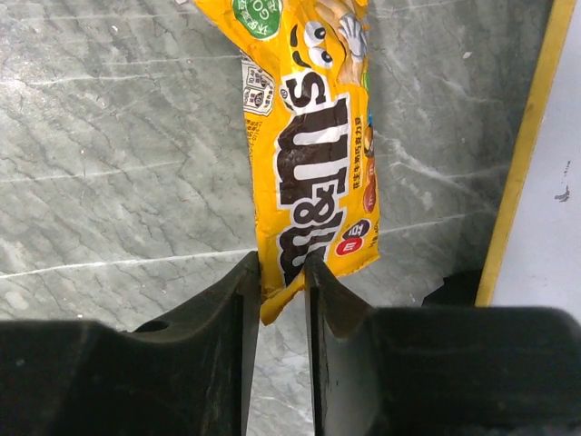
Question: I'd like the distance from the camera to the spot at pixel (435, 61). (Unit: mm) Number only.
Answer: 141

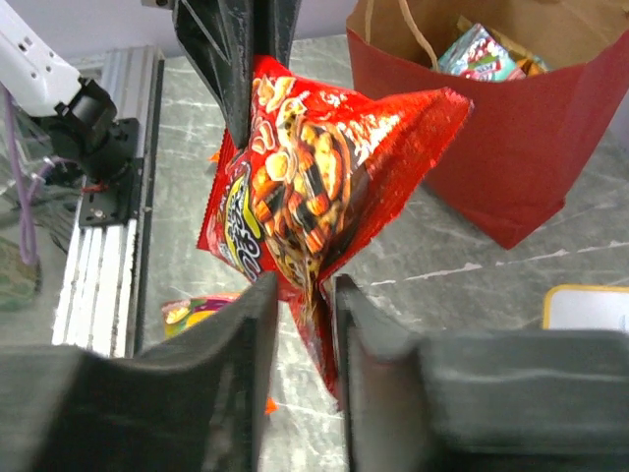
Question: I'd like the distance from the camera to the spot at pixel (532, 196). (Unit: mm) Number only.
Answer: 422

